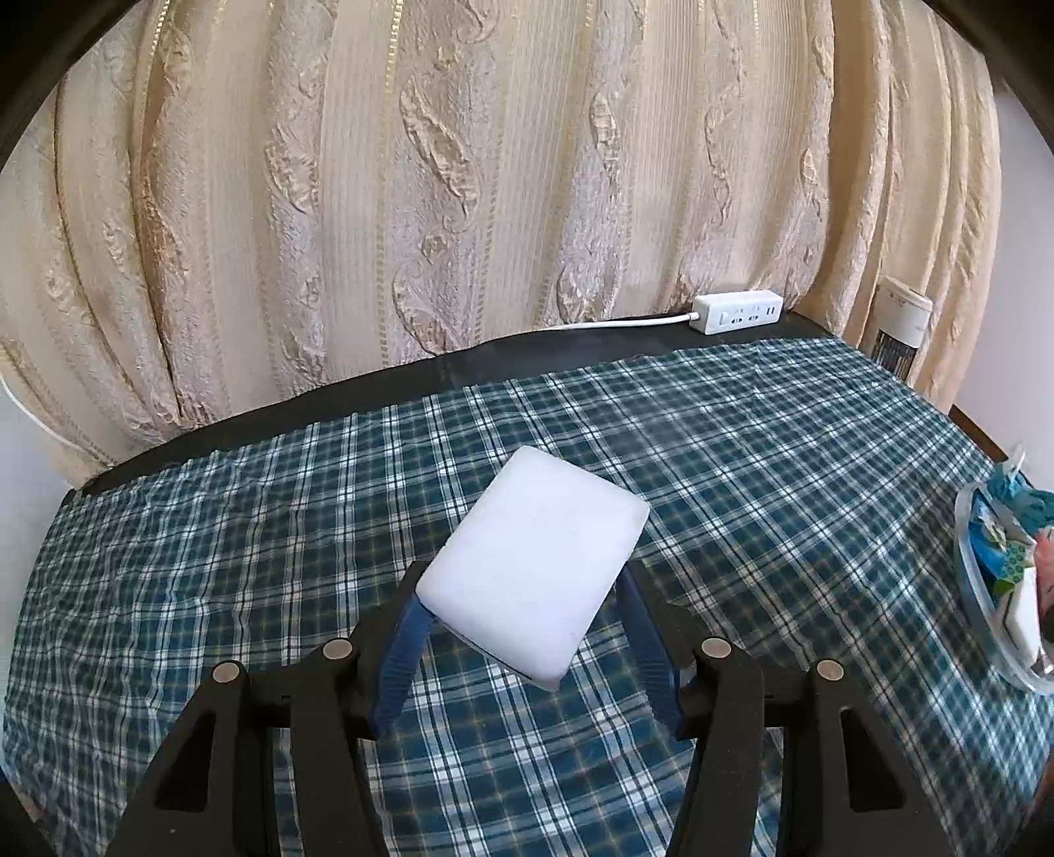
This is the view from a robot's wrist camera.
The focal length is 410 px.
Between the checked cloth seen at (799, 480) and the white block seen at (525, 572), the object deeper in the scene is the checked cloth.
